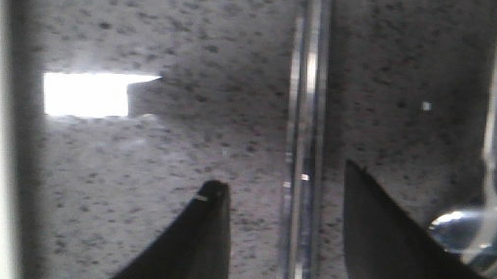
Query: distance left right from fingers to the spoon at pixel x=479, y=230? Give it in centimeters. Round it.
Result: 7 cm to the right to line up with the spoon at pixel x=479, y=230.
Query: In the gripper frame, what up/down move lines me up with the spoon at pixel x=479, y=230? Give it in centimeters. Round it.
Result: The TCP, moving up or down in gripper coordinates to center on the spoon at pixel x=479, y=230, needs to go 4 cm down.
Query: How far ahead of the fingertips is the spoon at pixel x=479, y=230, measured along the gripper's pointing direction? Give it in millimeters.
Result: I'd say 52 mm.
